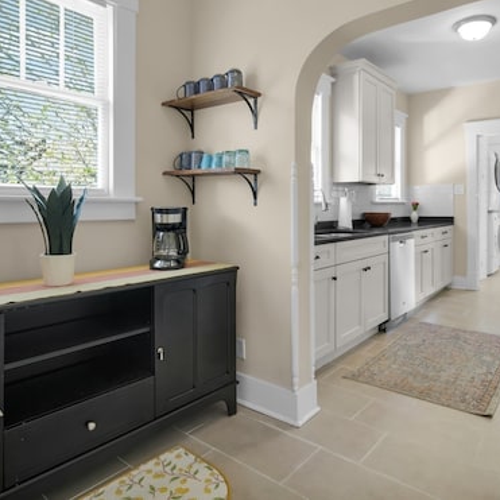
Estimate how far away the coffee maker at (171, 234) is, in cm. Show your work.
Edges: (169, 207), (169, 269)
Actual size ≈ 35.6 cm
Size in pixels = 269 - 207 = 62 px
Focal length ≈ 400 px
Depth = focal length · actual size / size in pixels = 400 · 35.6 / 62 = 229.7 cm
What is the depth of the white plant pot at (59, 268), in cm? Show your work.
Edges: (41, 270), (74, 270)
Actual size ≈ 14.8 cm
Size in pixels = 74 - 41 = 33 px
Depth = focal length · actual size / size in pixels = 400 · 14.8 / 33 = 179.4 cm
